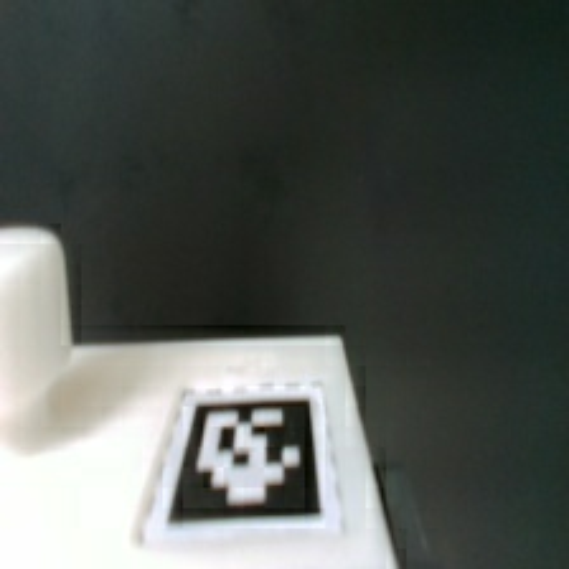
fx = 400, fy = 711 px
(1) How far is point (341, 275) to point (516, 222)?
A) 5.9 cm
B) 19.1 cm
C) 10.6 cm
D) 34.3 cm
Solution: A
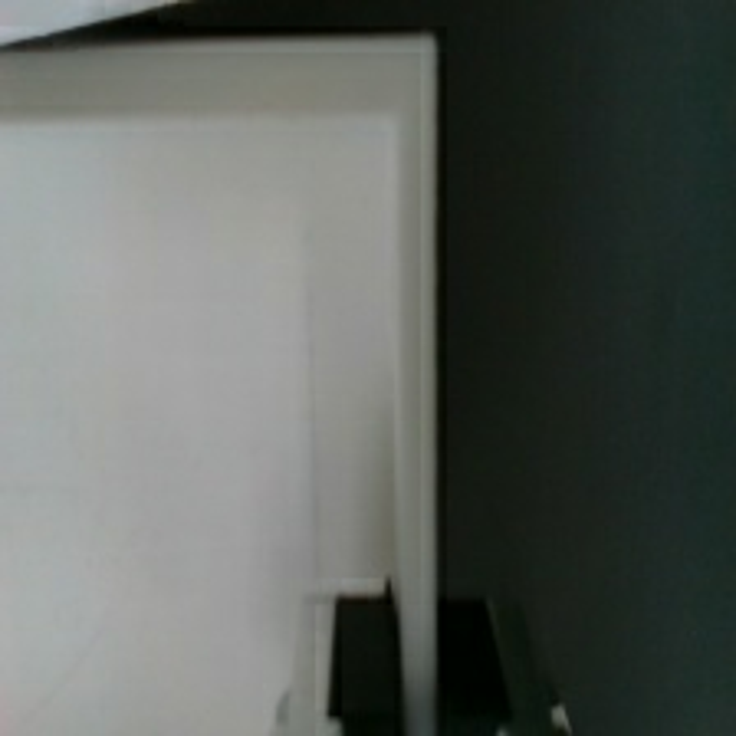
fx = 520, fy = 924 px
(2) How far is point (629, 300) to point (708, 363), in cm?
Solution: 3.2 cm
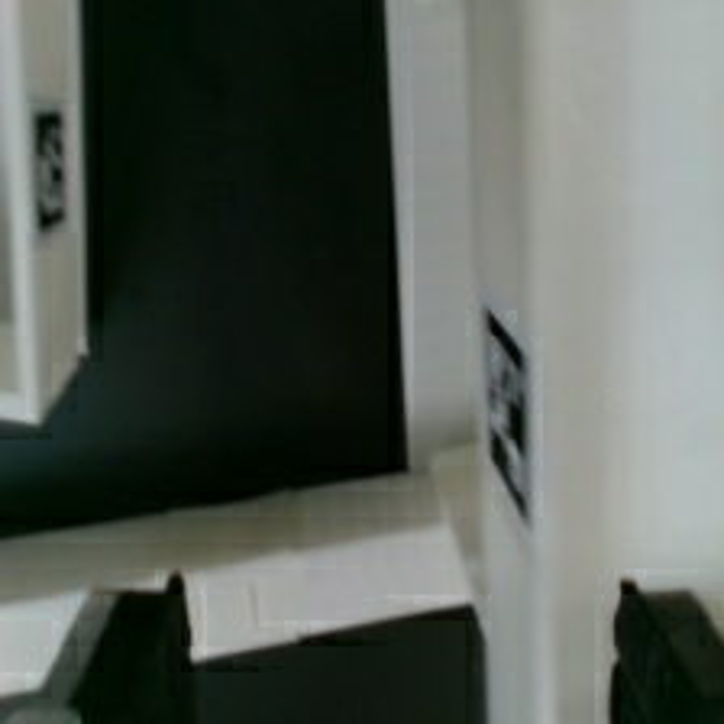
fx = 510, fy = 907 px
(3) How far is point (415, 279) to point (408, 295), in cm?
Solution: 0.5 cm
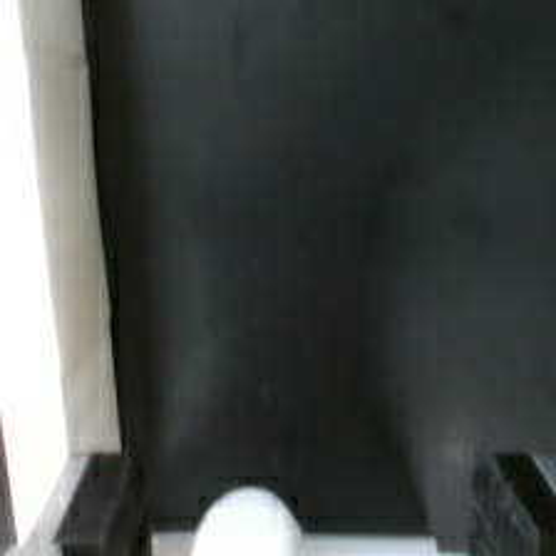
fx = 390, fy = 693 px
(4) How far is point (358, 515) to point (485, 194)?
A) 7.8 cm
B) 15.6 cm
C) 1.9 cm
D) 3.9 cm
Solution: A
